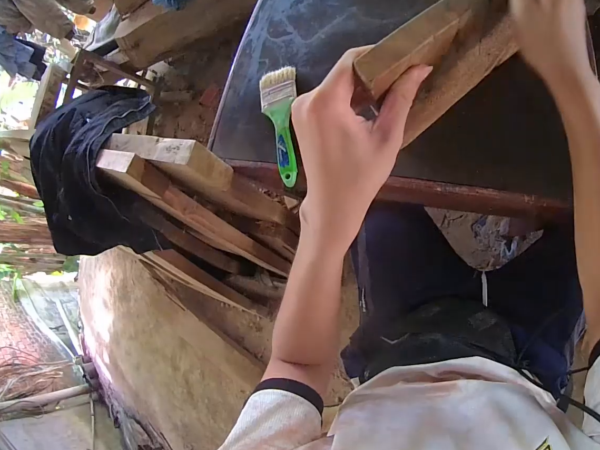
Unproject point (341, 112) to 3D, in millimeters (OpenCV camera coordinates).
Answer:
(27, -76, 210)

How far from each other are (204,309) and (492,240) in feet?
3.968

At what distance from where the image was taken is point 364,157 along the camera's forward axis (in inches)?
8.80

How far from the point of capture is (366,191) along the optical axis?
243 mm

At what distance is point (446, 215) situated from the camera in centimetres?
101.8

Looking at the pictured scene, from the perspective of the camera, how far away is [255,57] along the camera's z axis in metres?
0.533

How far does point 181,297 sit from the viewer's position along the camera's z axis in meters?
1.385

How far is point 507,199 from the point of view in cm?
35.4

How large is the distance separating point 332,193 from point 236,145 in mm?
331

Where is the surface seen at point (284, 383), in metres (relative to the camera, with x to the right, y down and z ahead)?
(-0.027, 0.182, 0.344)

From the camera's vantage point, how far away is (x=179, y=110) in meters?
1.622

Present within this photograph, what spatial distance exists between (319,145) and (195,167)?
30.0 cm

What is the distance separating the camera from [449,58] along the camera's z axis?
0.237 metres

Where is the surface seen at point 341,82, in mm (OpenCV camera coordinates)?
(25, -97, 205)

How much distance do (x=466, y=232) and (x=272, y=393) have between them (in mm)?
924

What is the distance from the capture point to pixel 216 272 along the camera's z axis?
0.964 m
